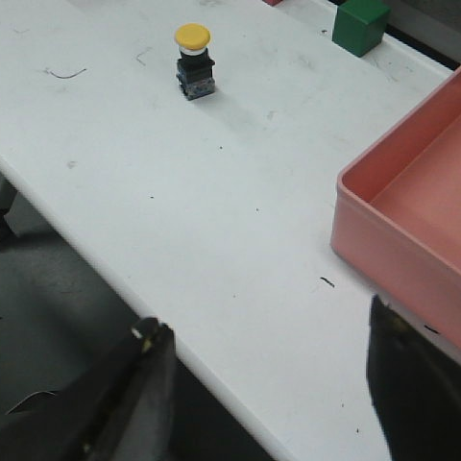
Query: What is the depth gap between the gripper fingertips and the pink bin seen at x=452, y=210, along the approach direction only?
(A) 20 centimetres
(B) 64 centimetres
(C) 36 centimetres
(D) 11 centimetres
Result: (C) 36 centimetres
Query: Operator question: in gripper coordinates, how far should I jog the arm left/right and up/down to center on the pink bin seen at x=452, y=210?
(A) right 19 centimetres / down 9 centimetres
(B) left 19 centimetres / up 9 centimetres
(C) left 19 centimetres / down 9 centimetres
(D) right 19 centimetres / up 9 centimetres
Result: (A) right 19 centimetres / down 9 centimetres
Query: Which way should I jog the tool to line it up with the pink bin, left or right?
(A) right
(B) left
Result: (A) right
